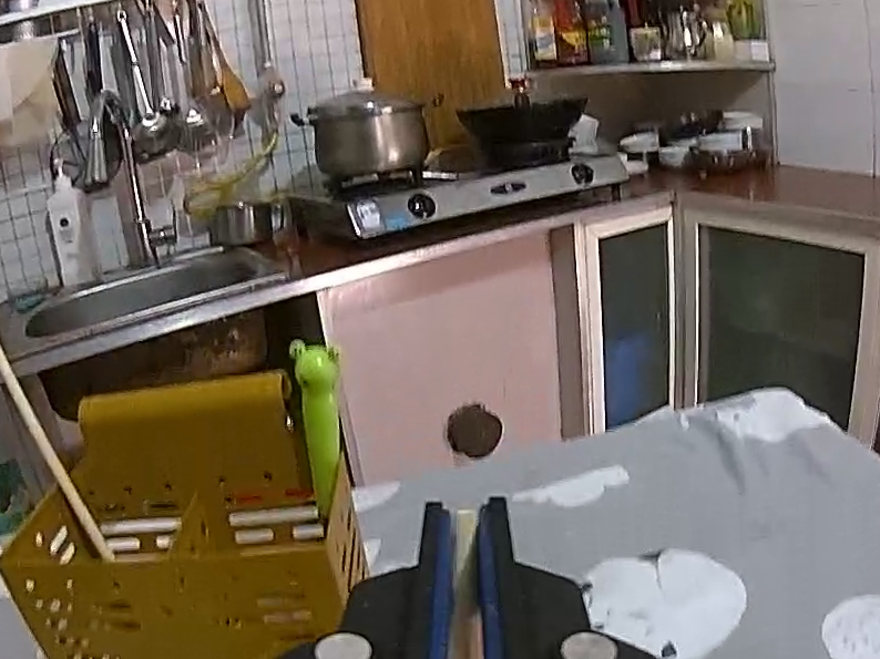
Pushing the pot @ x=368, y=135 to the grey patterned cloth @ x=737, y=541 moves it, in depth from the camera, closer
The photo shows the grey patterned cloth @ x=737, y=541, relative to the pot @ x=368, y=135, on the right.
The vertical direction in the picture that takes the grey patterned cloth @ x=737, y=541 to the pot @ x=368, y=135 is up.
